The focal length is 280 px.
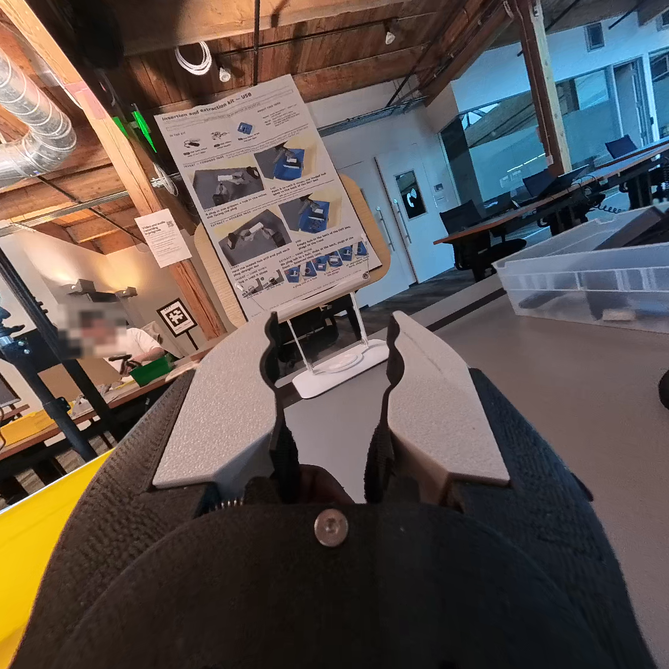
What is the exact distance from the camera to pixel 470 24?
386.1cm

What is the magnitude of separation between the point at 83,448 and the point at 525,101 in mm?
7191

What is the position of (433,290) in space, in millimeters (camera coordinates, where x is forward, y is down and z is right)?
(4395, -696, 1547)

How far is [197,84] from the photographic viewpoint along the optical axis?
329.1cm

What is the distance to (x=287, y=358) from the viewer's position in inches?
80.54

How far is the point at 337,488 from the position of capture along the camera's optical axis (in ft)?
0.864

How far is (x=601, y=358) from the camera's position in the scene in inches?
11.88

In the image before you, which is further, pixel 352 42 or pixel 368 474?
pixel 352 42

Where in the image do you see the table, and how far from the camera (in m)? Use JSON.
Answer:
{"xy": [543, 380], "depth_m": 0.304}

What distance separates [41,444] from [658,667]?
2324mm

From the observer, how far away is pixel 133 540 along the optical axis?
5.1 cm

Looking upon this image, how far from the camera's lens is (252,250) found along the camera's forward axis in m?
0.527

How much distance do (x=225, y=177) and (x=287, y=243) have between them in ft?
0.567

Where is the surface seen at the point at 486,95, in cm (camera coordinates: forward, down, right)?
(470.3, -399.7, 255.4)

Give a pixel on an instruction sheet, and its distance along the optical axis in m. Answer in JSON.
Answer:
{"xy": [264, 195], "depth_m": 0.542}

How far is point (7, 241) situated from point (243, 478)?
5.596 m

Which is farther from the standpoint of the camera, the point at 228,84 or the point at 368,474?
the point at 228,84

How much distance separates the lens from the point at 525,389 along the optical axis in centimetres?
30.3

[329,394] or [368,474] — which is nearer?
[368,474]
